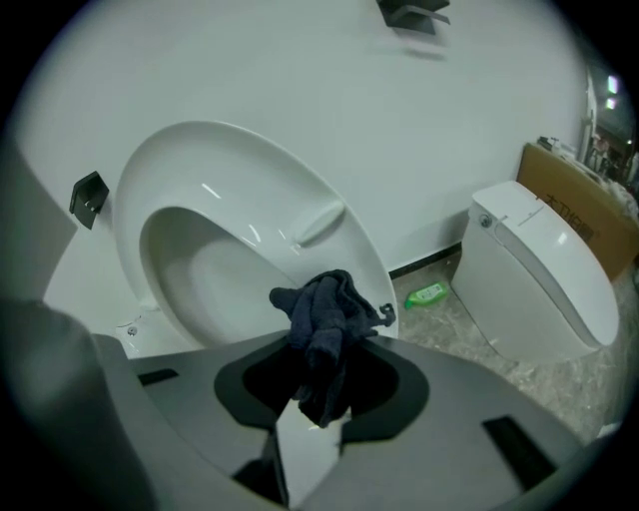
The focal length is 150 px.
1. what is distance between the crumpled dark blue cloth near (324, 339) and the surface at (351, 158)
17.2 inches.
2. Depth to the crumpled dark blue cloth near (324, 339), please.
3.3 inches.
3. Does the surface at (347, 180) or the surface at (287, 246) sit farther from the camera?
The surface at (347, 180).
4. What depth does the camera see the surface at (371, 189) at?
17.3 inches.
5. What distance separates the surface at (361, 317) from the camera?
3.9 inches.
